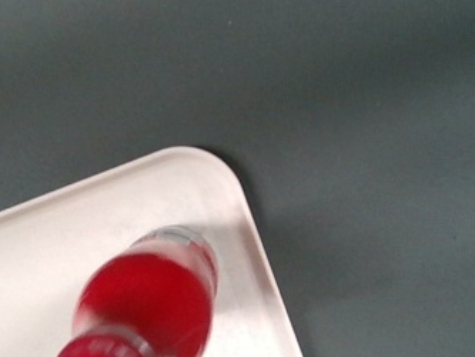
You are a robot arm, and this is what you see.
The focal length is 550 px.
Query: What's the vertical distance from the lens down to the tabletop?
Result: 30.6 centimeters
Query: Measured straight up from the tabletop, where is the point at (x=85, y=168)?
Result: 0.0 centimeters
